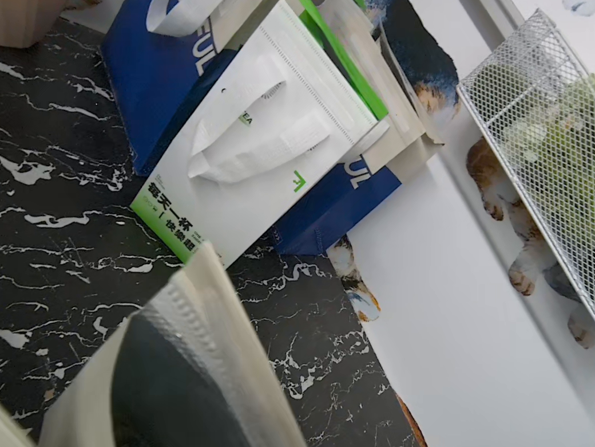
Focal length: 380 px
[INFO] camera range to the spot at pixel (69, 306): 37 centimeters
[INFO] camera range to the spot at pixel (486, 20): 55 centimeters
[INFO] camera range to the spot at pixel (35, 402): 31 centimeters
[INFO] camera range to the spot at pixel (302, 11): 36 centimeters
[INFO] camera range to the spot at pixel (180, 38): 45 centimeters
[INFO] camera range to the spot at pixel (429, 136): 49 centimeters
